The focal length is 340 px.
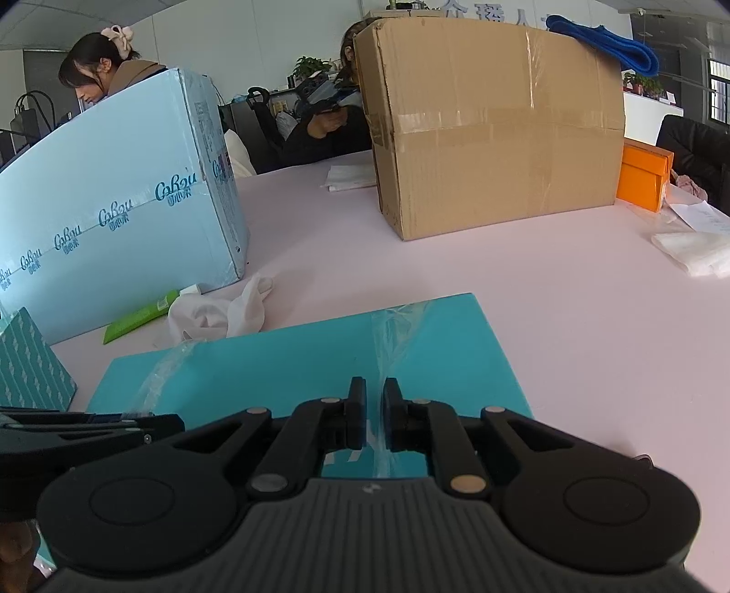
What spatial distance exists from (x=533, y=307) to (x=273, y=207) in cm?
51.0

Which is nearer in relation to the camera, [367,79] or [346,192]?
[367,79]

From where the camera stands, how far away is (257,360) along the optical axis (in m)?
0.189

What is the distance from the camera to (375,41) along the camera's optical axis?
0.914 feet

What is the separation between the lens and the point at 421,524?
4.5cm

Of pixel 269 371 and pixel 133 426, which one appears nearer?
pixel 133 426

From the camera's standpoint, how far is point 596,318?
26.0 centimetres

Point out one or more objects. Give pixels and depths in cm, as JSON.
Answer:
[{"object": "large cardboard box", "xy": [493, 132], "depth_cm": 35.5}, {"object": "orange box", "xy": [643, 176], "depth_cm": 42.2}]

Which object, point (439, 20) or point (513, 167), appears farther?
point (513, 167)

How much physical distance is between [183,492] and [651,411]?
27.1cm

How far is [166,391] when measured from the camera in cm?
17.6

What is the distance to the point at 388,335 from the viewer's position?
7.45 inches

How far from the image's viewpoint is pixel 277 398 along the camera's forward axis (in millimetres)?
164

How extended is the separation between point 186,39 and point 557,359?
4170 millimetres

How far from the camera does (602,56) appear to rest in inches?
12.14

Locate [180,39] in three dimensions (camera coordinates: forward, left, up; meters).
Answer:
(2.393, 2.016, 2.831)

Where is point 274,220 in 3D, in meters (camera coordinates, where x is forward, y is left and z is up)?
(0.565, 0.163, 0.145)

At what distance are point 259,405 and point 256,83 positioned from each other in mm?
3771
